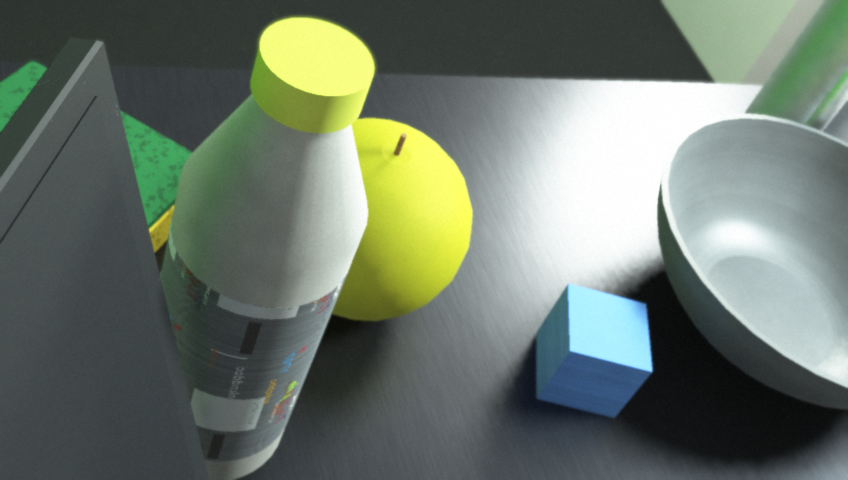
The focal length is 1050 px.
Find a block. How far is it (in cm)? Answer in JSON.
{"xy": [592, 351], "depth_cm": 42.5}
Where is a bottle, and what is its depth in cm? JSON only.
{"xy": [267, 239], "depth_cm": 28.6}
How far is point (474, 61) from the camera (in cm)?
211.4
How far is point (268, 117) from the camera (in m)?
0.273
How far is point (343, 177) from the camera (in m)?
0.289
